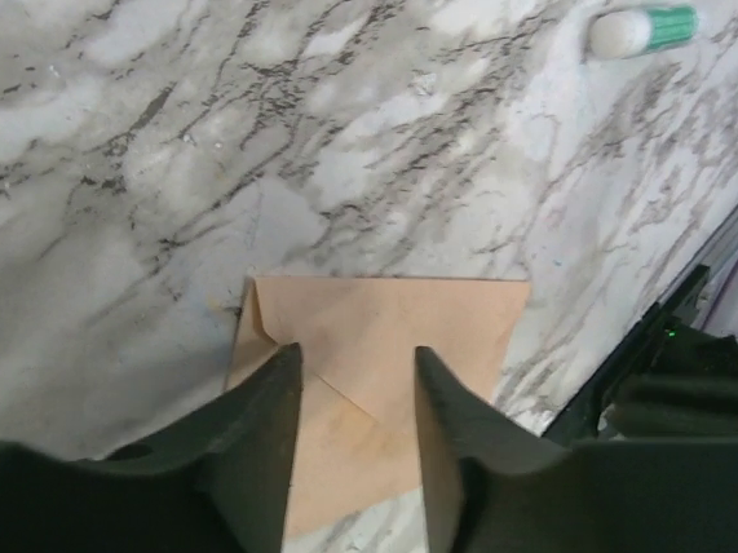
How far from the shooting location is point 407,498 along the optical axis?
0.843 feet

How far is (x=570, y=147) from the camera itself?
0.779 ft

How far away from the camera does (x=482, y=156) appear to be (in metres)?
0.195

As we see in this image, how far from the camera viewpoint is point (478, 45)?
0.566 ft

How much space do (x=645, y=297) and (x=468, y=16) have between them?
1.066ft

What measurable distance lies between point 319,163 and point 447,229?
6.9 centimetres

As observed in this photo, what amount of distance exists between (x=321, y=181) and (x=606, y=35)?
145 mm

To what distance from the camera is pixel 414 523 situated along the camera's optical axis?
27.4 cm

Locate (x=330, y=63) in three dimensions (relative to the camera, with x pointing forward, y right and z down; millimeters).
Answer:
(137, -10, -57)

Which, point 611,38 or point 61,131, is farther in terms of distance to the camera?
point 611,38

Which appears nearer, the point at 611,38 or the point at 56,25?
the point at 56,25

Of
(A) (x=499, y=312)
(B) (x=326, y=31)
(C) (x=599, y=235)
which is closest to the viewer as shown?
(B) (x=326, y=31)

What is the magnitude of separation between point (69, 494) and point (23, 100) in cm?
8.5

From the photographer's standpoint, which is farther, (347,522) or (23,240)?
(347,522)

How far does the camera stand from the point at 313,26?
131 millimetres

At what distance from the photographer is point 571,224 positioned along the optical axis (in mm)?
268

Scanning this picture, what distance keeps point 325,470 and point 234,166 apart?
0.406 ft

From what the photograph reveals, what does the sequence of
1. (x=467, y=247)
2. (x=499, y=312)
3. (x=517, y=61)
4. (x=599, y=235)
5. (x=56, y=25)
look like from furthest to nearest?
(x=599, y=235) → (x=499, y=312) → (x=467, y=247) → (x=517, y=61) → (x=56, y=25)

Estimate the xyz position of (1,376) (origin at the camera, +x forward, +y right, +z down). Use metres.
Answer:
(0.111, -0.081, 0.022)

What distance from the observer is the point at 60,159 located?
0.104 m

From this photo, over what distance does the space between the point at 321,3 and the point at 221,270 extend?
0.073m

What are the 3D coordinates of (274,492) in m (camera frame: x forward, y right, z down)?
(0.104, -0.020, 0.045)

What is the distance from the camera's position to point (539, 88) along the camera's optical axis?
204 millimetres
